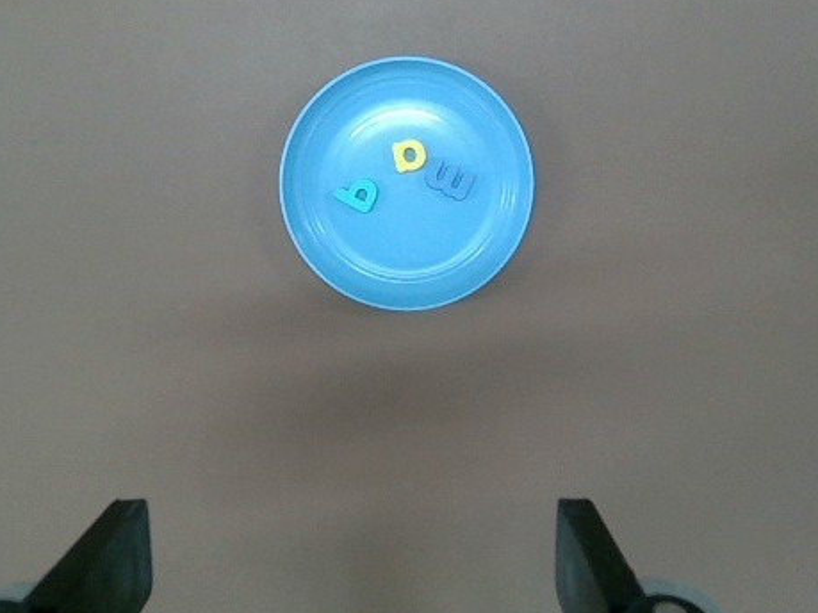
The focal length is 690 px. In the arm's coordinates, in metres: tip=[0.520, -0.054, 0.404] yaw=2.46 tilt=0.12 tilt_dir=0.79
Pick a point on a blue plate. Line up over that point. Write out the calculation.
Blue plate: pixel (412, 237)
Going straight down, the gripper lands at: (392, 225)
Error right in the picture ≈ 0.016 m
Error up in the picture ≈ -0.010 m
Picture right, in the arm's axes = (cos(yaw), sin(yaw)) = (cos(2.46), sin(2.46)) = (-0.777, 0.630)
Picture up, in the arm's axes = (-sin(yaw), cos(yaw)) = (-0.630, -0.777)
Move = error right × picture right + error up × picture up = 0.016 × (-0.777, 0.630) + (-0.010) × (-0.630, -0.777) = (-0.006, 0.018) m
Target = tip + move = (0.520, -0.054) + (-0.006, 0.018) = (0.514, -0.036) m
Length of the move = √((-0.006)² + 0.018²) = 0.019 m
Lined up before the move (within 0.02 m)? 0.019 < 0.02, so yes
